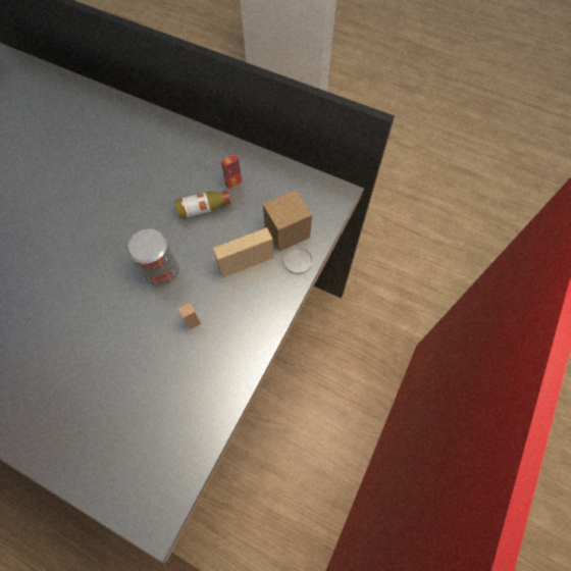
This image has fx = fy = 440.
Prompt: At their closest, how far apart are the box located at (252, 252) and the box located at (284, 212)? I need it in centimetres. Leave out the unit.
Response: 1.5

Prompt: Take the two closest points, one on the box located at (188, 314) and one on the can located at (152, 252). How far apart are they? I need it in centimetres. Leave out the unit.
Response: 8.9

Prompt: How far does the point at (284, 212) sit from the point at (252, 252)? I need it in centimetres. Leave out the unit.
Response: 10.2

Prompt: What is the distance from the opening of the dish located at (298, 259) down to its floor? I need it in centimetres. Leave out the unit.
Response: 0.8

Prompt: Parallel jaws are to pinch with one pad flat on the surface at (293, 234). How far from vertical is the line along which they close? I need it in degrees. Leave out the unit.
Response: 90

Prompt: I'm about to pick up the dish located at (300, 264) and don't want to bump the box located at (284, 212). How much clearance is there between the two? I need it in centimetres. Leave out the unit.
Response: 0.9

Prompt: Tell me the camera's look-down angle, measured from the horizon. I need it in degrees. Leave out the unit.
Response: 66

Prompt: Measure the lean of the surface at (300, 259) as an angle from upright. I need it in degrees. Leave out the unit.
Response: 90

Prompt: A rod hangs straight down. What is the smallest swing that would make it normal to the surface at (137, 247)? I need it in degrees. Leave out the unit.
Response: 0

